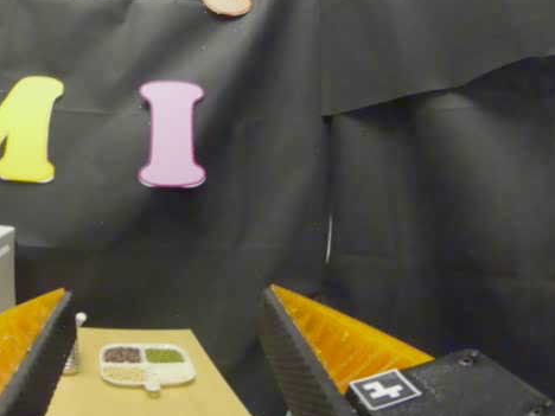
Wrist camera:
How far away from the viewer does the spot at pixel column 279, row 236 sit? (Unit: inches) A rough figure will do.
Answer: Around 41 inches
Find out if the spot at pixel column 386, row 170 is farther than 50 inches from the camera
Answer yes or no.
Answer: No
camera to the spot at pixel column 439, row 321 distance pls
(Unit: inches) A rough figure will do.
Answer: Around 31 inches
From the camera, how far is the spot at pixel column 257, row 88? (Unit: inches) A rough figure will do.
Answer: Around 41 inches
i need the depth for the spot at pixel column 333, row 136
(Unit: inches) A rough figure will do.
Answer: Around 44 inches
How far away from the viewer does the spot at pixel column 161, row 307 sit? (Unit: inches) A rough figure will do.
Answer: Around 37 inches
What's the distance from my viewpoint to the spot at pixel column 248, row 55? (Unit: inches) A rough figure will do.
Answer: Around 39 inches
